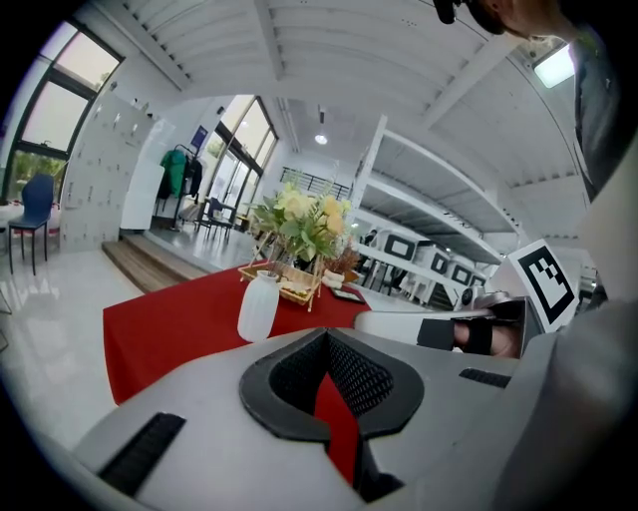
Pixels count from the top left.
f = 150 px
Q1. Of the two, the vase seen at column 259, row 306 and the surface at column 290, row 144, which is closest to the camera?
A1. the vase seen at column 259, row 306

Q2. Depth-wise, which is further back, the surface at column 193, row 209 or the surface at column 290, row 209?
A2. the surface at column 193, row 209

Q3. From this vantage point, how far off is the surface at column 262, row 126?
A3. roughly 404 centimetres

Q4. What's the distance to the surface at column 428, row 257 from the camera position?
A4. roughly 102 centimetres

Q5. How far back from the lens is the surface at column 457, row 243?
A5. roughly 121 centimetres

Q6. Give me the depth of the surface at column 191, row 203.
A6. roughly 246 centimetres

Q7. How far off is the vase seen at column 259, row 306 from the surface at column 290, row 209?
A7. roughly 16 centimetres

